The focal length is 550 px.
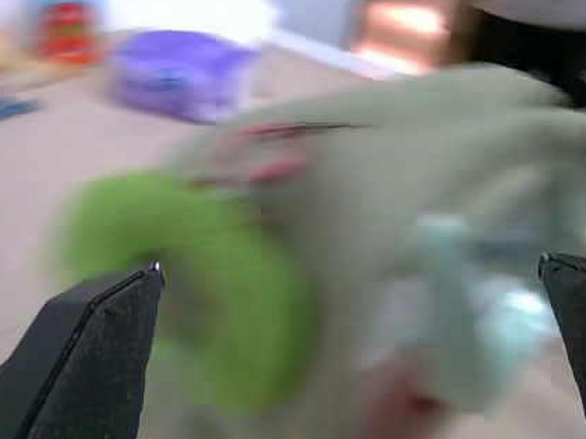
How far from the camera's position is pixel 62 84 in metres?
0.567

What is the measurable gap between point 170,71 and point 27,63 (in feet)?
0.545

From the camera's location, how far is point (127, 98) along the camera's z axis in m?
0.528

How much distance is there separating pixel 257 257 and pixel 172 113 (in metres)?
0.420

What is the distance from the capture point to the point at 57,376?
6.4cm

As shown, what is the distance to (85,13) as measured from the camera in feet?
1.917

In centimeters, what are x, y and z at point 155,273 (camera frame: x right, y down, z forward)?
(-2.5, 1.0, 10.2)

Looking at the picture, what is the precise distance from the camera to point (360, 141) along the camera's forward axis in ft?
0.499

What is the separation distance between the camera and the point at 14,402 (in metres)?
0.060

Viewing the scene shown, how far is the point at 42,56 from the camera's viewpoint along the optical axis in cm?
58.4

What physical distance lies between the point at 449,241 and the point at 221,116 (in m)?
0.408

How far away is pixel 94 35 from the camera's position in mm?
600

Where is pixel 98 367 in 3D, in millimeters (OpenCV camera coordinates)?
(-26, 20, 73)

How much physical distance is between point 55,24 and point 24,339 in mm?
582

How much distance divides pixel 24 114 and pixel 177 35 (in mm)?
158

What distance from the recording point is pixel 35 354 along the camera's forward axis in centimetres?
6.7

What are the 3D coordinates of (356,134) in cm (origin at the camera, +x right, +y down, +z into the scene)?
(1.8, -2.4, 15.6)

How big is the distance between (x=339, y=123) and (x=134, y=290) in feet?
0.309
